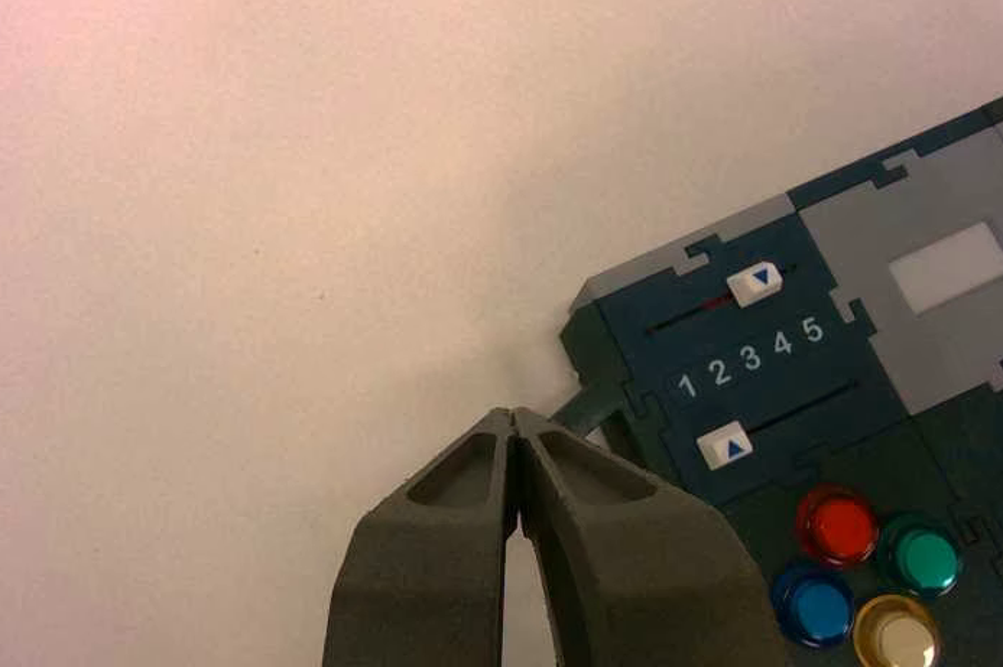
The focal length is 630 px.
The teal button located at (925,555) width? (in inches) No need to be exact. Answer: Approx. 1 inch
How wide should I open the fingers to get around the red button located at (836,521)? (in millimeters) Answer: Approx. 30 millimeters
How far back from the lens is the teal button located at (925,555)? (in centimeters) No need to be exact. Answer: Approx. 24 centimeters
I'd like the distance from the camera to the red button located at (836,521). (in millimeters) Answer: Approx. 249 millimeters
